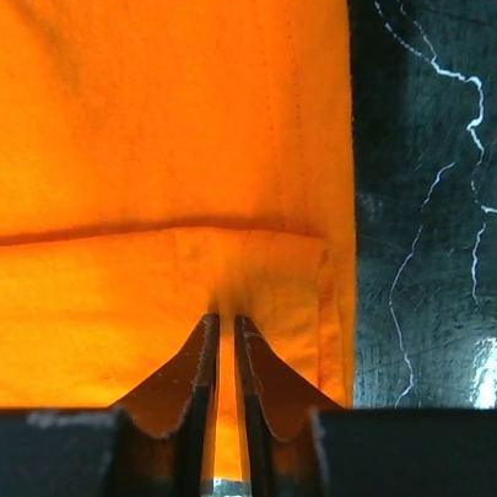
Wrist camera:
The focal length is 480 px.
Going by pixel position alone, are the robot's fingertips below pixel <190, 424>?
no
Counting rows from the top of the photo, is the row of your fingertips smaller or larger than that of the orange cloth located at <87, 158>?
larger
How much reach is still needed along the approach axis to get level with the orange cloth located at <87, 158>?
2.4 cm
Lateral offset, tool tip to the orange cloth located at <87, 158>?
3.7 cm to the left
